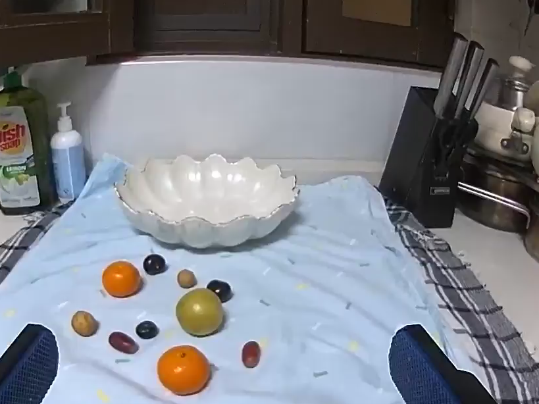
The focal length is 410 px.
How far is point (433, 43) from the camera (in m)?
0.763
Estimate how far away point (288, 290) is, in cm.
47.7
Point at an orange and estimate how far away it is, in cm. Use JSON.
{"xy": [183, 368], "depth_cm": 32.5}
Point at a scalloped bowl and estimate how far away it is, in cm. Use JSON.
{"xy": [208, 202], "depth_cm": 70.4}
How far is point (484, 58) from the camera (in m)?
0.696
